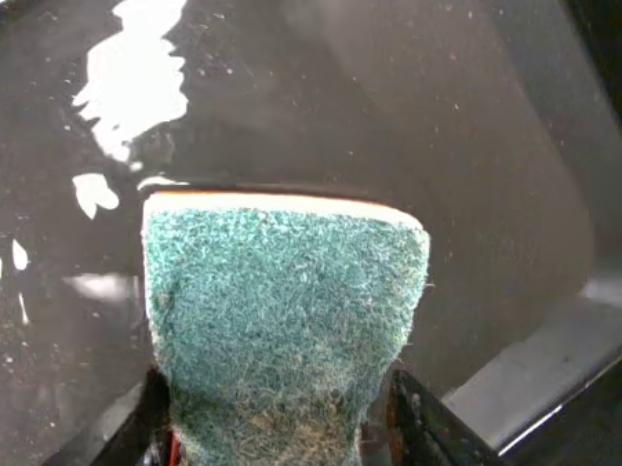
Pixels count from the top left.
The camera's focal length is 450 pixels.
farther target (pixel column 505, row 317, pixel column 119, row 264)	Pixel column 505, row 317
the green sponge seen at column 280, row 306 depth	8.9 cm
pixel column 368, row 310 camera depth	9.1 cm
the green sponge seen at column 280, row 306 to pixel column 505, row 317 straight line	7.4 cm
Euclidean distance pixel column 119, row 264 to pixel column 87, row 10	5.6 cm
